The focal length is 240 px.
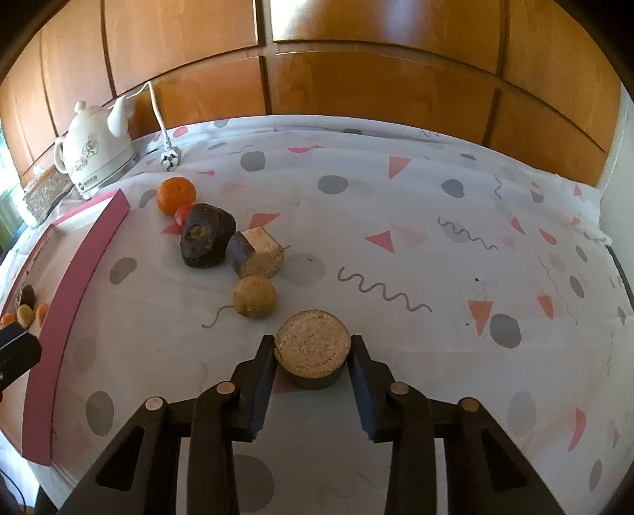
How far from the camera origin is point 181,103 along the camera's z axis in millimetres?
333

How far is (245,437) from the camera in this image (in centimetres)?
6.3

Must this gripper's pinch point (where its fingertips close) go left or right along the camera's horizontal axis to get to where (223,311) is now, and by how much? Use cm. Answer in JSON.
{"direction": "left", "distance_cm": 5.6}

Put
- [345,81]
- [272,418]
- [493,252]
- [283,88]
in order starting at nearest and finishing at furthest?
[272,418], [493,252], [345,81], [283,88]

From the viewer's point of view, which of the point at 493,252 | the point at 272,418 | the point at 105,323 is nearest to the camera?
the point at 272,418

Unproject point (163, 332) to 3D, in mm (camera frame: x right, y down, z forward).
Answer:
(-95, 37, 133)

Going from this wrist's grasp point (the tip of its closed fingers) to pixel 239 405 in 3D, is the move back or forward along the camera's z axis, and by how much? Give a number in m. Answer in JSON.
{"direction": "back", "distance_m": 0.058}

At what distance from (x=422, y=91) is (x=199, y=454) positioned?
0.454 metres

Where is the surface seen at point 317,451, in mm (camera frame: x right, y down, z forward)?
(3, 84, 95)

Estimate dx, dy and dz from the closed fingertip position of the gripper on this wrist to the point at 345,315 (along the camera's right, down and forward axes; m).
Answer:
(0.020, -0.013, 0.017)

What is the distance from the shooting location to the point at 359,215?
8.14 inches

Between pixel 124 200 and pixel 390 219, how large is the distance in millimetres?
295

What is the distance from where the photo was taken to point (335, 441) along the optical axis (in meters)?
0.098

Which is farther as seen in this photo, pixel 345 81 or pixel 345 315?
pixel 345 81

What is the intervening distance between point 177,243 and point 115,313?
80 mm

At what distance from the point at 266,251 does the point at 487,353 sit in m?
0.157

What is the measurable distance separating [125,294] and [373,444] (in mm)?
195

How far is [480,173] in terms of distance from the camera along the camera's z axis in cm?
21.6

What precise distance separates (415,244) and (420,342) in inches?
3.39

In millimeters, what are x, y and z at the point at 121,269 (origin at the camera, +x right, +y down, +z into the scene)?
(-166, -6, 167)

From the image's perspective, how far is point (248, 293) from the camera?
13.2 centimetres

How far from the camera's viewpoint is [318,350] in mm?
105

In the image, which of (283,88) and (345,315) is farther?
(283,88)

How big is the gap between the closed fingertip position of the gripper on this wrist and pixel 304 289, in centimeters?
4.1

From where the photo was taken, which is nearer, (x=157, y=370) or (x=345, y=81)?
(x=157, y=370)

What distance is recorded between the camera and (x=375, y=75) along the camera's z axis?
0.271 meters

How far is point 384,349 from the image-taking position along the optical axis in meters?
0.131
